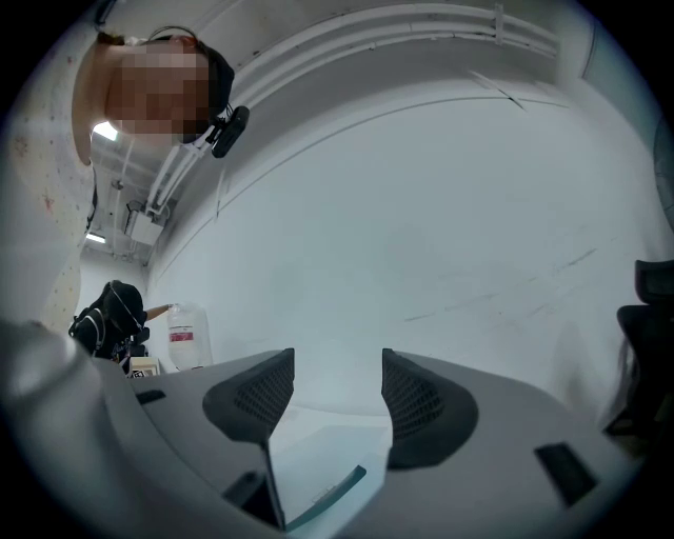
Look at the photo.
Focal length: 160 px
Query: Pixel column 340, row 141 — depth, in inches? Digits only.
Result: 30.7
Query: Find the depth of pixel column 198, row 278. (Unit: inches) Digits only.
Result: 43.3
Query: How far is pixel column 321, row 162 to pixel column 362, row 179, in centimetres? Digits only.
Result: 30.1
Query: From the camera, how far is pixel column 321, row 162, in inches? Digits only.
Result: 31.2
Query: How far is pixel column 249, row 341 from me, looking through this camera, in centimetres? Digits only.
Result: 73.6
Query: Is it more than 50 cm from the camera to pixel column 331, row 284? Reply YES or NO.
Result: YES.
